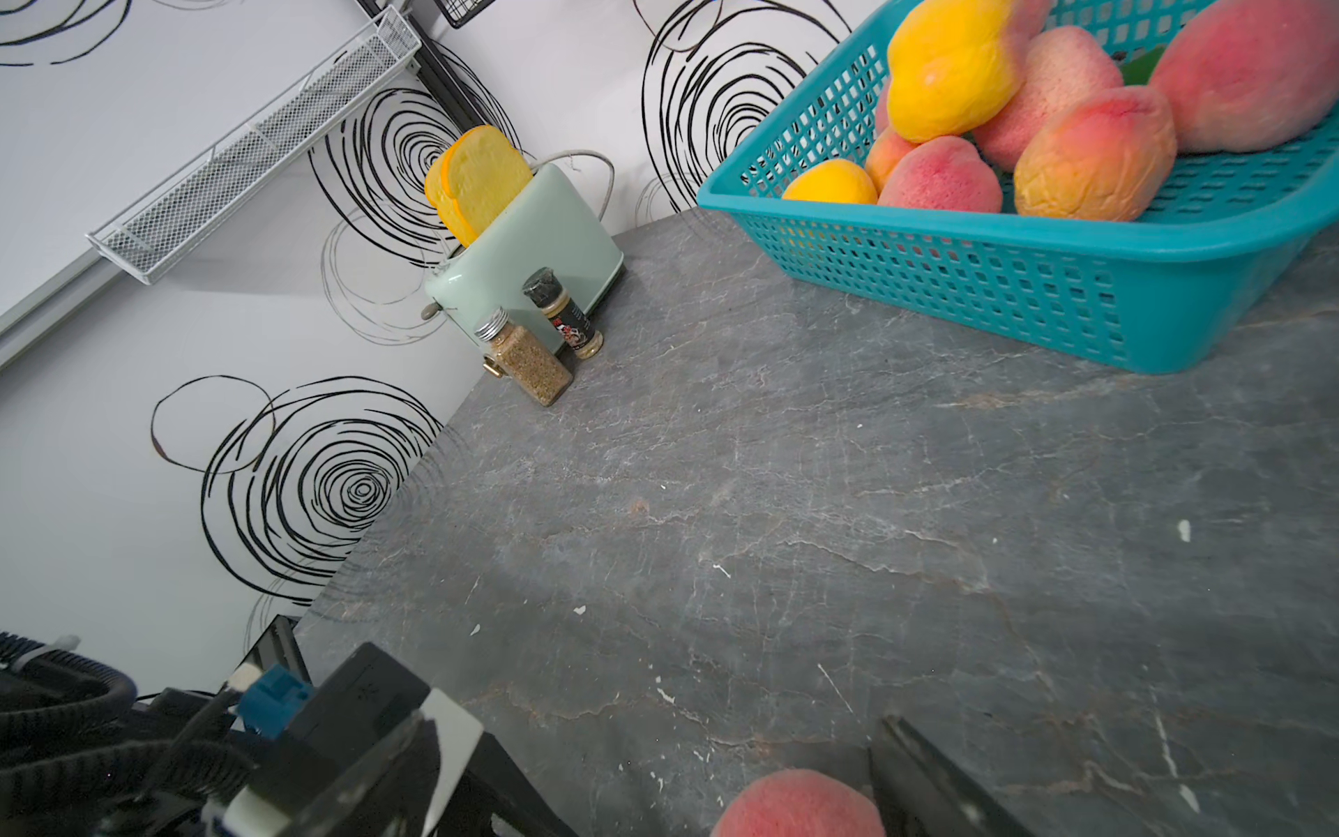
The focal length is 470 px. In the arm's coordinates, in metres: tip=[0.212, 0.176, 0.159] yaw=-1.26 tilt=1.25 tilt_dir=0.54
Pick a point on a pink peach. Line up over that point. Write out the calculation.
Pink peach: pixel (941, 176)
Going straight down, the gripper lands at: (882, 772)
Offset right in the picture ~ 0.130 m
Offset up in the picture ~ 0.266 m
Picture right, in the arm's axes = (cos(yaw), sin(yaw)) = (cos(-1.26), sin(-1.26)) = (0.306, -0.952)
Picture up, in the arm's axes = (-sin(yaw), cos(yaw)) = (0.952, 0.306)
Move = offset right * picture right + offset up * picture up = 0.130 * (0.306, -0.952) + 0.266 * (0.952, 0.306) = (0.293, -0.042) m
Goal = tip + move = (0.212, 0.176) + (0.293, -0.042) = (0.505, 0.134) m
Length of the move = sqrt(0.293**2 + (-0.042)**2) = 0.296 m
Lined up to begin with (within 0.02 m)? 0.296 >= 0.02, so no
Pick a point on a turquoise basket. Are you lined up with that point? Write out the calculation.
Turquoise basket: pixel (1123, 294)
Going straight down, the gripper lands at: (882, 772)
Offset right in the picture ~ 0.148 m
Offset up in the picture ~ 0.133 m
Picture right, in the arm's axes = (cos(yaw), sin(yaw)) = (cos(-1.26), sin(-1.26)) = (0.306, -0.952)
Picture up, in the arm's axes = (-sin(yaw), cos(yaw)) = (0.952, 0.306)
Move = offset right * picture right + offset up * picture up = 0.148 * (0.306, -0.952) + 0.133 * (0.952, 0.306) = (0.172, -0.100) m
Goal = tip + move = (0.212, 0.176) + (0.172, -0.100) = (0.384, 0.076) m
Length of the move = sqrt(0.172**2 + (-0.100)**2) = 0.199 m
Lined up (within 0.02 m)? 0.199 >= 0.02, so no
